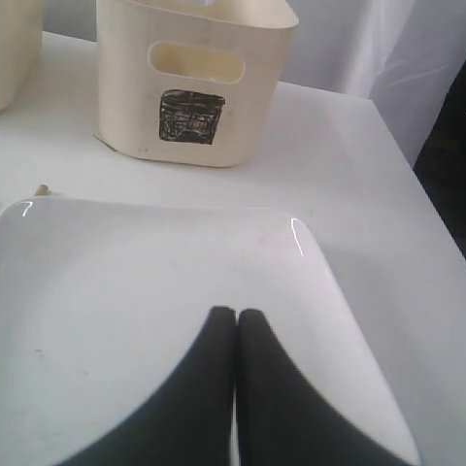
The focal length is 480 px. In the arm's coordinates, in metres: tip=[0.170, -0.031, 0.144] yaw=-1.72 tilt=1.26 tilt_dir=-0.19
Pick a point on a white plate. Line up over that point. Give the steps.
White plate: pixel (123, 282)
Spot straight below the gripper: below the picture
Error right in the picture ~ -0.054 m
Error up in the picture ~ 0.166 m
Picture right, in the arm's axes = (cos(yaw), sin(yaw)) = (cos(-1.72), sin(-1.72)) = (-0.149, -0.989)
Picture up, in the arm's axes = (-sin(yaw), cos(yaw)) = (0.989, -0.149)
Move = error right * picture right + error up * picture up = -0.054 * (-0.149, -0.989) + 0.166 * (0.989, -0.149) = (0.172, 0.029) m
New position = tip + move = (0.170, -0.031) + (0.172, 0.029) = (0.342, -0.002) m
Distance to move = sqrt(0.172**2 + 0.029**2) = 0.174 m
Lined up before moving (within 0.02 m)? 0.174 >= 0.02, so no
